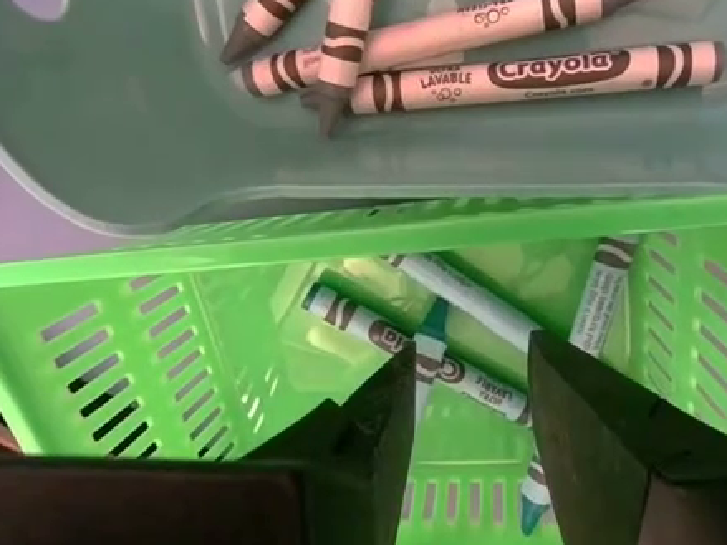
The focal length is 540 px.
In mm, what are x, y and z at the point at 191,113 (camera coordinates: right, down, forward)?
(-38, -36, 124)

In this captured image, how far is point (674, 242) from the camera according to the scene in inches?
4.11

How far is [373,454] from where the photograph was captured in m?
0.061

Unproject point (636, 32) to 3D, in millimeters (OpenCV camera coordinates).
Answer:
(57, -50, 106)

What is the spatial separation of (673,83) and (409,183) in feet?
0.194

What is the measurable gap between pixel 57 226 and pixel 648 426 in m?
0.168

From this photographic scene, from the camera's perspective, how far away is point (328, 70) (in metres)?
0.118

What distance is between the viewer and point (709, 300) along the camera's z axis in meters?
0.094

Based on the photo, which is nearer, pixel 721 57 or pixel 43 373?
pixel 721 57

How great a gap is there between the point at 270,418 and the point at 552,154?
0.389 ft

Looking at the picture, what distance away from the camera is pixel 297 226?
0.307 ft

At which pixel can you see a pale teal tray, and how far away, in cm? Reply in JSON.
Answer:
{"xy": [134, 135], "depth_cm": 10.9}

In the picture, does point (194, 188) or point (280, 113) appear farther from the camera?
point (280, 113)

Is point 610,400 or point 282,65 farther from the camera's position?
point 282,65

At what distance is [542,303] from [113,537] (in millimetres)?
119

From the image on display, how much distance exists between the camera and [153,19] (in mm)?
117

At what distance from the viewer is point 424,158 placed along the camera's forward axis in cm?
12.3

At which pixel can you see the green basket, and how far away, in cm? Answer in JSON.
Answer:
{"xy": [134, 350], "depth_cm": 14.4}

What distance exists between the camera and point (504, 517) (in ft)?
0.496
